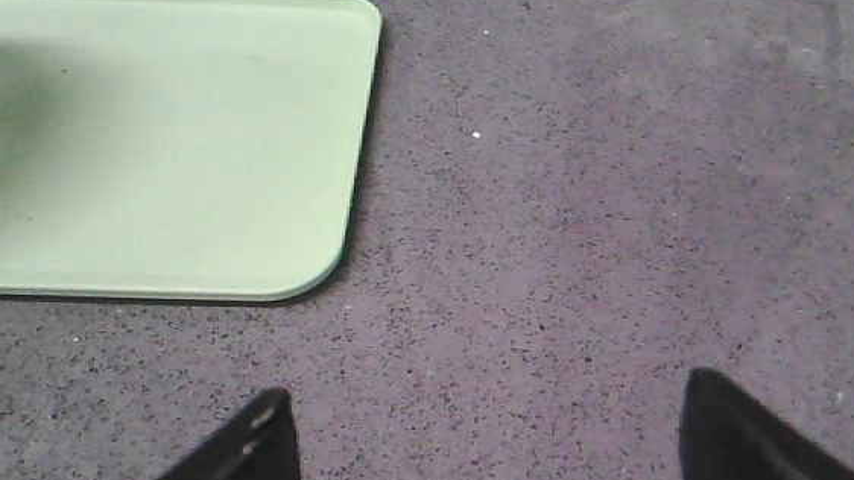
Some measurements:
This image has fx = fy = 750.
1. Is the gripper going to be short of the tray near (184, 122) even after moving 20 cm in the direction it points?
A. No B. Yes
B
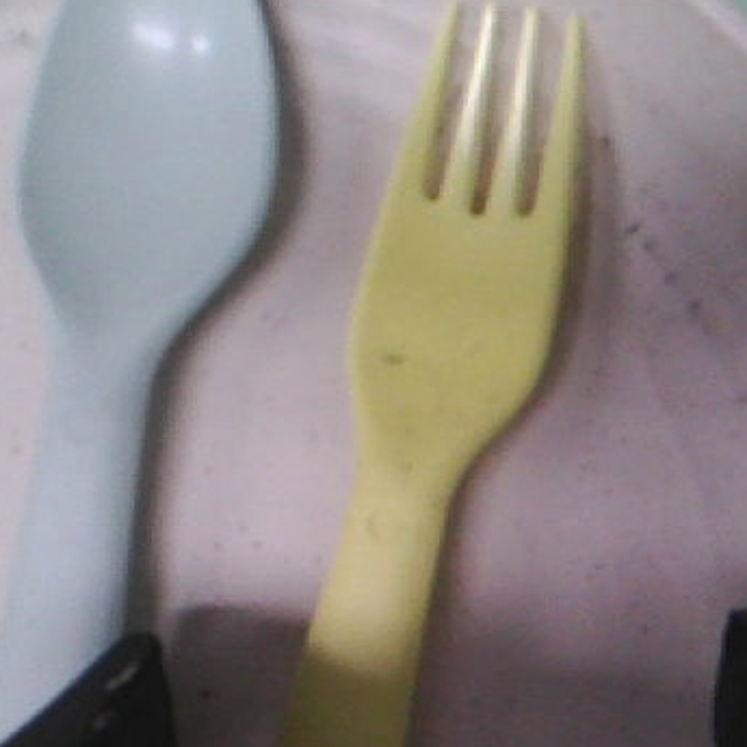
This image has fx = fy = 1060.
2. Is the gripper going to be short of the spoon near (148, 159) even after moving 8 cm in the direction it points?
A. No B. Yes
A
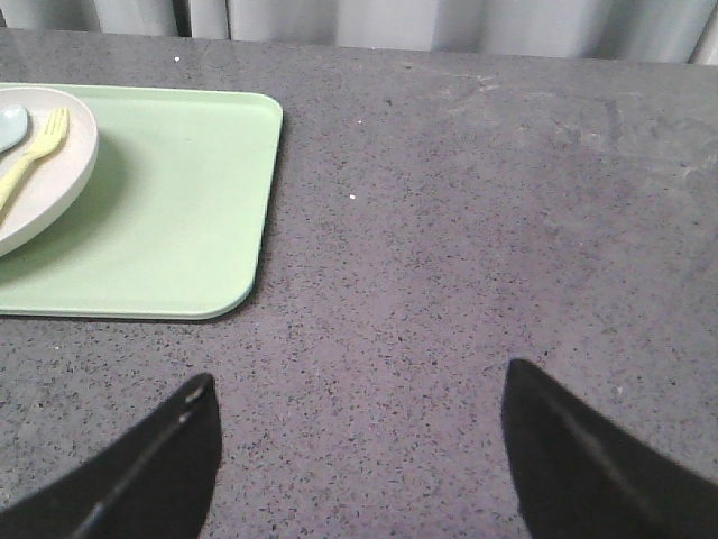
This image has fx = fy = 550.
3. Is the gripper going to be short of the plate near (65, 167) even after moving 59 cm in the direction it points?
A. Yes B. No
B
